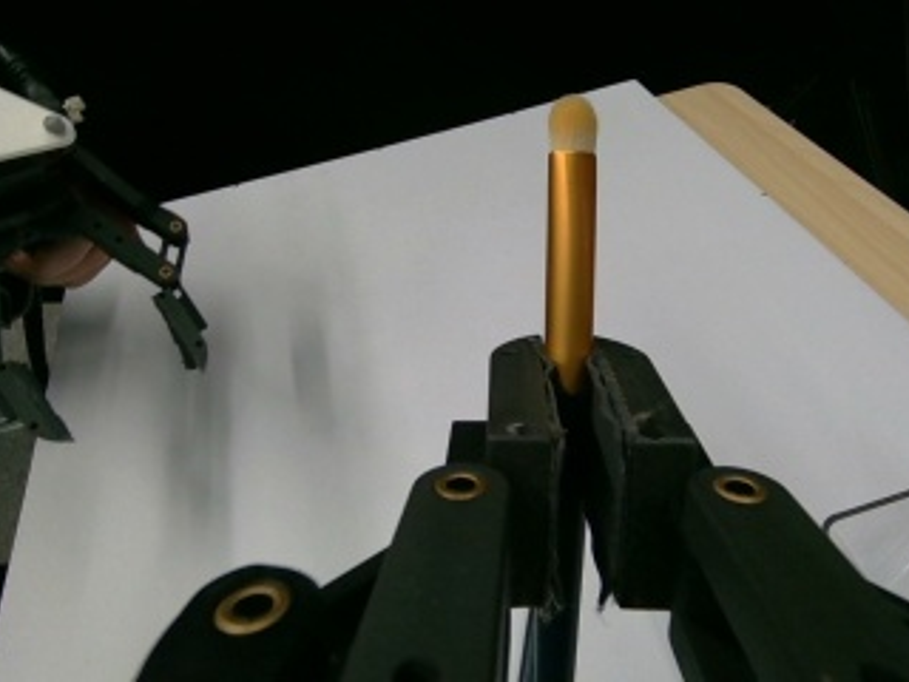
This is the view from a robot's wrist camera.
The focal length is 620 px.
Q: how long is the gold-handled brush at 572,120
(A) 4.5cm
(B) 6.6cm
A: A
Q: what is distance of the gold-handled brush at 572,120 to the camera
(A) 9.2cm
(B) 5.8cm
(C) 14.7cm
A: A
